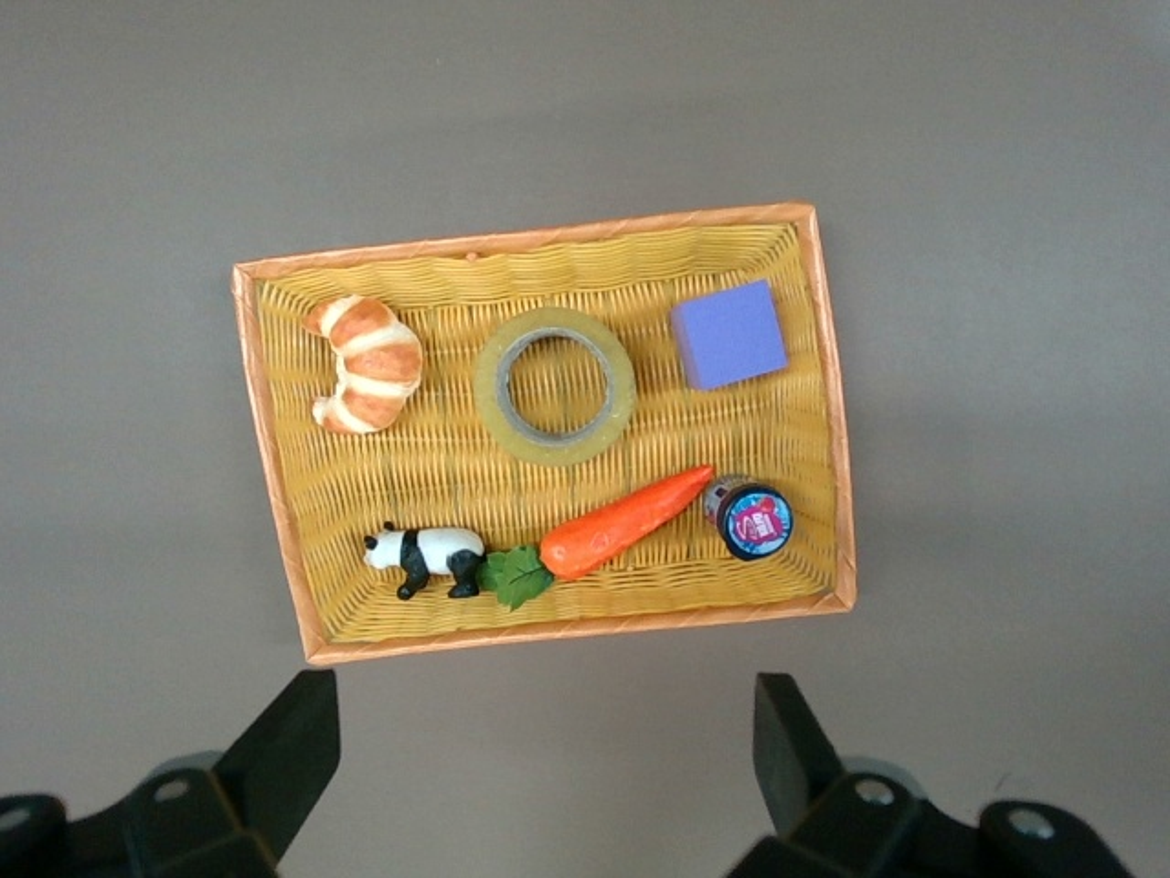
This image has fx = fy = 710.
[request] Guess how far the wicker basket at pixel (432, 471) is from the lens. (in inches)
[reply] 21.5 in
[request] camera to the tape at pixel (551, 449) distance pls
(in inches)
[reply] 19.7 in
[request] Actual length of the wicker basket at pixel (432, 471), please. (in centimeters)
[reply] 39.8 cm
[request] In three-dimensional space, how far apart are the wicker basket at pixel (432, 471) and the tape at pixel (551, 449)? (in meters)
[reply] 0.106 m
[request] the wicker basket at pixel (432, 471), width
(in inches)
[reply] 10.9 in
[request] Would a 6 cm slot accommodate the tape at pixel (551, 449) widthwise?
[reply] no
